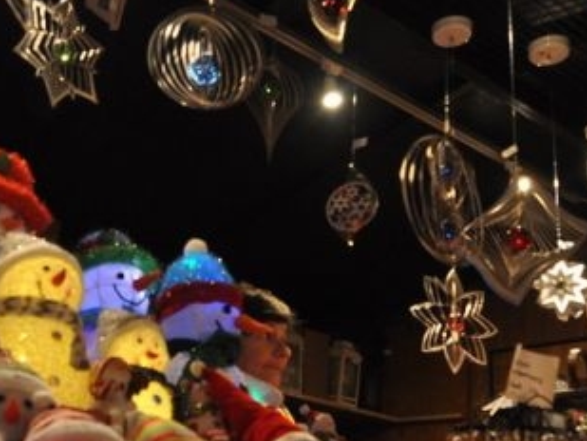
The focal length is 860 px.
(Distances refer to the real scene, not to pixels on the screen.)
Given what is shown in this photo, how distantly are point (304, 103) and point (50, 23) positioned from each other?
157 centimetres

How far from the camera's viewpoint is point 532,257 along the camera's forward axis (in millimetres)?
2724

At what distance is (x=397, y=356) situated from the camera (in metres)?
5.00

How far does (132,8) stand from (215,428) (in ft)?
5.09

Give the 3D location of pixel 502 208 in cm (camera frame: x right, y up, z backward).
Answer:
(58, 3, -256)

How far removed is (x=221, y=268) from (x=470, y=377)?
2.96 metres

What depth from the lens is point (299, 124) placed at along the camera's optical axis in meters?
3.40

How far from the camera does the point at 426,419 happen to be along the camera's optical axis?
4.78 metres

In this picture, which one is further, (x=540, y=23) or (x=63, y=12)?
(x=540, y=23)

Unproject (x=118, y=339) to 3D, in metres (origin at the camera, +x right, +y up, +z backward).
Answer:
(-0.36, -0.24, -1.73)

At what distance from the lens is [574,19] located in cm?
292

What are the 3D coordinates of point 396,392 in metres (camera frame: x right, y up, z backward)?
(0.56, -0.97, -4.96)

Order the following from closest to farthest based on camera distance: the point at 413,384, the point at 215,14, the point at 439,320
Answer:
the point at 215,14 < the point at 439,320 < the point at 413,384

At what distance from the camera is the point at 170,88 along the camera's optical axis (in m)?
1.94

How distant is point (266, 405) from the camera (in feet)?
5.56

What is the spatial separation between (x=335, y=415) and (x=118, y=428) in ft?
11.0

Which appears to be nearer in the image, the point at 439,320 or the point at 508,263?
the point at 508,263

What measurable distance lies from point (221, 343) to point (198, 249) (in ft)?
1.03

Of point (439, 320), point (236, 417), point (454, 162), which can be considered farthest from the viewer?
point (439, 320)

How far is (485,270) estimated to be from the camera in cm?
268

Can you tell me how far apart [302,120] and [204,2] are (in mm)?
922

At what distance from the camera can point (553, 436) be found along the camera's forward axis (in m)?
2.23
